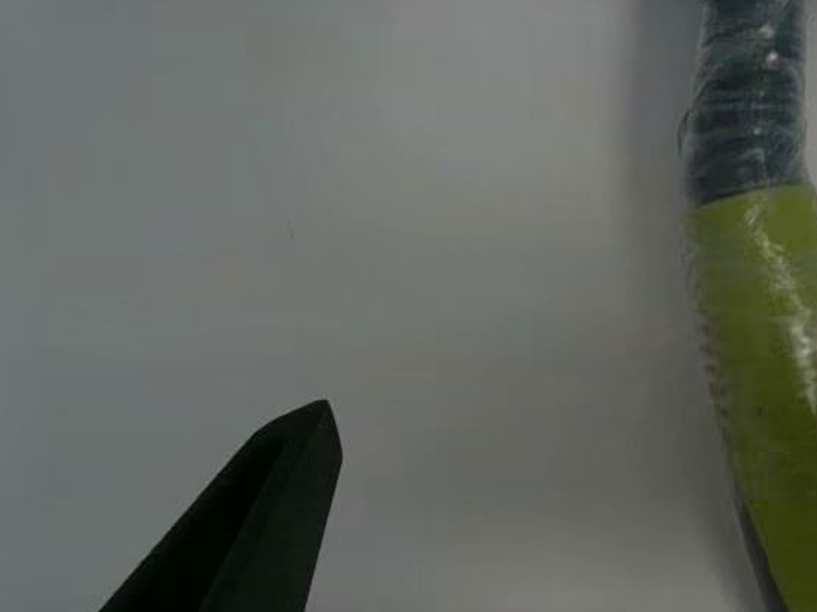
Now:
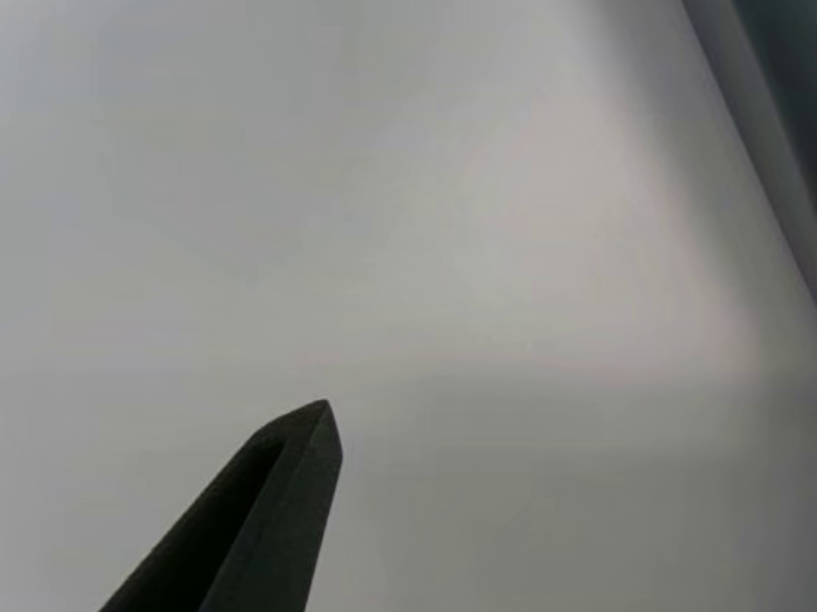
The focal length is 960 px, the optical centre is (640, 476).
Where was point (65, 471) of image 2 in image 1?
[85, 101]
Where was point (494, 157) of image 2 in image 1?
out of view
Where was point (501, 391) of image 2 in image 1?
[437, 18]
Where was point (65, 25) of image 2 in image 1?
out of view
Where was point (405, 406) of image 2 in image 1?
[360, 33]
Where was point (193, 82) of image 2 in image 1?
out of view
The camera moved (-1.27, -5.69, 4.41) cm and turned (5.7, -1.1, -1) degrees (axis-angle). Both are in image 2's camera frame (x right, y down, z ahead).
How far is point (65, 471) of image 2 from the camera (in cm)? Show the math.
Same point in image 1: (85, 101)
Lens distortion: small
With the camera's turn undone = (85, 101) rotated by (-5.7, 1.1, 1) degrees = (133, 202)
Shift in y = 202 - 471 = -269 px
Pixels from centre = 202 - 476 = -274 px
Depth = (focal length × move down - pixels from centre × move ahead) / shift = (960 × (-5.69) - (-274) × 4.41) / (-269) = (-5462.4 - (-1208.34)) / (-269) = -4254.06 / (-269) = 15.8 cm
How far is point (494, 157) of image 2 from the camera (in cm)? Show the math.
Same point in image 1: out of view, so can't triangulate
Depth by eye ≈ 14.9 cm
